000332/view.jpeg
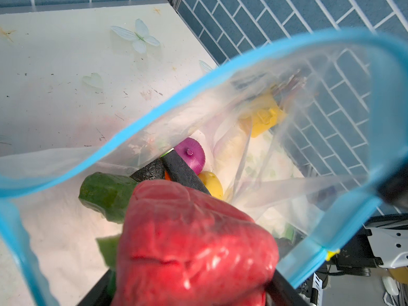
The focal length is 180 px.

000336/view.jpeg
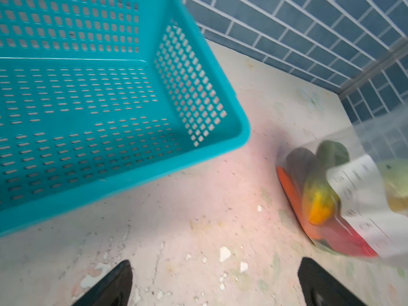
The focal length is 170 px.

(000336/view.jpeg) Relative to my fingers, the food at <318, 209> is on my right.
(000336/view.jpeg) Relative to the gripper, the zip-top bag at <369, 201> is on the right.
